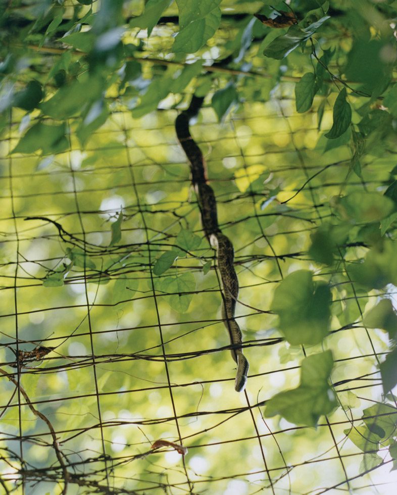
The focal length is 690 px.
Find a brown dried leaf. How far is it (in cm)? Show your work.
Position in the image: (278, 19)
Edges: (256, 18), (296, 19)
Span in pixels = √((296 − 256)² + (19 − 18)²) = 40 px
True span ≈ 8.0 cm
Distance from the camera = focal length × true span ÷ span in pixels = 690 × 8.0 ÷ 40 = 138.0 cm
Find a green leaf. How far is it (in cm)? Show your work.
Position in the image: (307, 393)
Edges: (287, 420), (332, 358)
Span in pixels = √((332 − 287)² + (420 − 358)²) = 77 px
True span ≈ 11.3 cm
Distance from the camera = focal length × true span ÷ span in pixels = 690 × 11.3 ÷ 77 = 101.3 cm
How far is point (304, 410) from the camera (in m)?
1.012
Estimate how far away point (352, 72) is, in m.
1.051
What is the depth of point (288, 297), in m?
1.007
